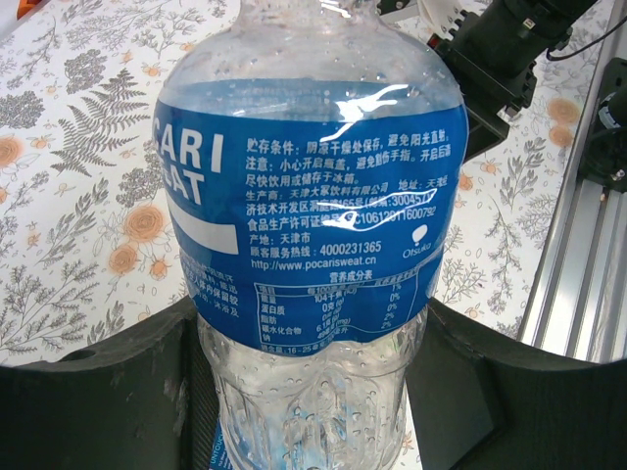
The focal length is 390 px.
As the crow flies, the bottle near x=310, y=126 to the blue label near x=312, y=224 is 15 mm.
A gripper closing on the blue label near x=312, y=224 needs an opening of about 51 mm.
